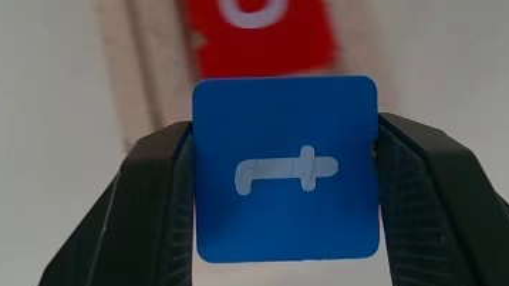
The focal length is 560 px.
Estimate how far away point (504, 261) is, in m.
0.061
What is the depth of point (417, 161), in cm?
7.6
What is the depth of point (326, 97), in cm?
9.5
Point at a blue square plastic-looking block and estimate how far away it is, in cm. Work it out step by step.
Position in the image: (285, 162)
Edges: (284, 79), (289, 260)
Size in the image = √((289 − 284)² + (260 − 79)²) = 181 px
Physical size ≈ 3.1 cm
Depth = focal length × physical size / size in the image = 560 × 3.1 / 181 = 9.6 cm
